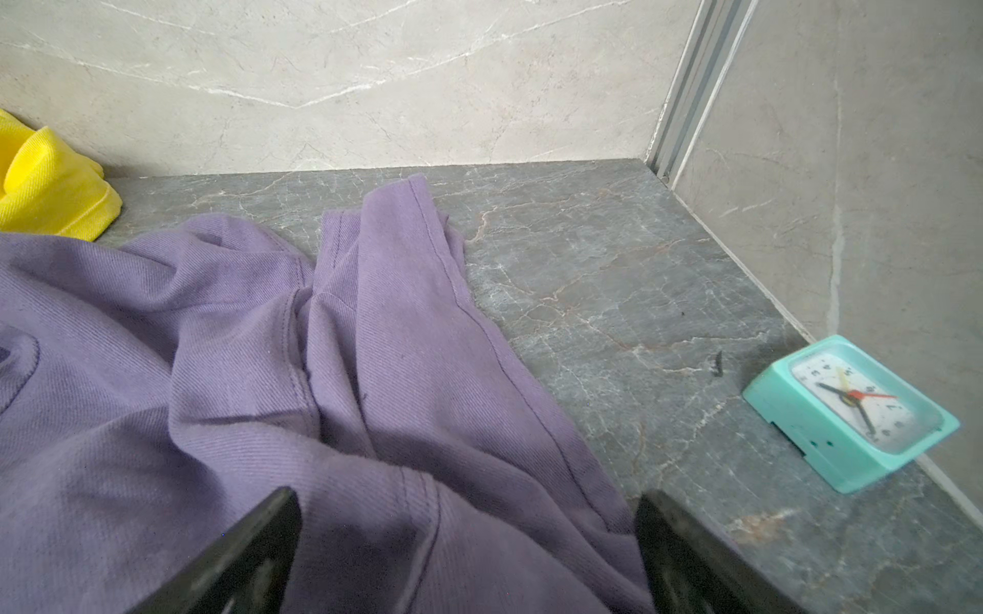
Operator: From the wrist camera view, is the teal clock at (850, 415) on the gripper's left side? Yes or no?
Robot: no
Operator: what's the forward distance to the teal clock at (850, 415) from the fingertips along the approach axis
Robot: 2.7 inches
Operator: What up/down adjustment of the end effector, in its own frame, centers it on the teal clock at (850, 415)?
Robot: 1.3 inches down
